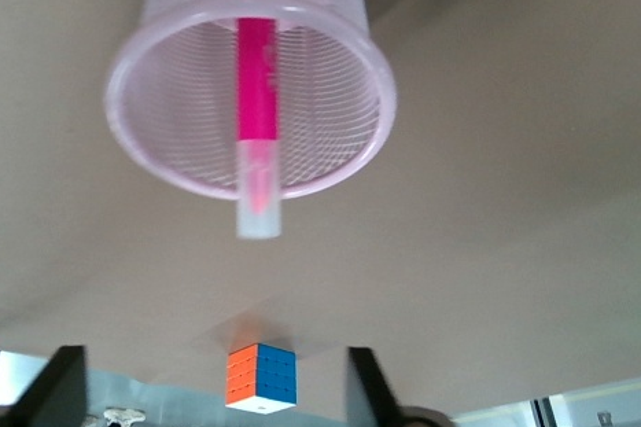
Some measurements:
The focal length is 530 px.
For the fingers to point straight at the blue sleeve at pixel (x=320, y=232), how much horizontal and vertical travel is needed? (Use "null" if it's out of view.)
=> null
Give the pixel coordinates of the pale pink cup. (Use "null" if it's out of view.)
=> (x=343, y=36)
